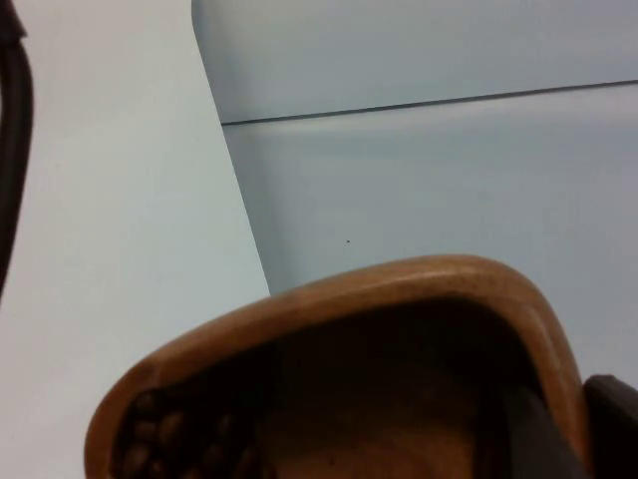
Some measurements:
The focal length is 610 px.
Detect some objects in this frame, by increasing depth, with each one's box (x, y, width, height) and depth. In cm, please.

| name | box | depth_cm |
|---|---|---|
| brown coffee bean | [135, 392, 25, 25] | 12.7 |
| brown coffee bean | [134, 421, 25, 21] | 12.8 |
| brown coffee bean | [122, 443, 30, 36] | 12.9 |
| brown coffee bean | [159, 411, 25, 38] | 13.0 |
| brown coffee bean | [217, 413, 18, 26] | 14.1 |

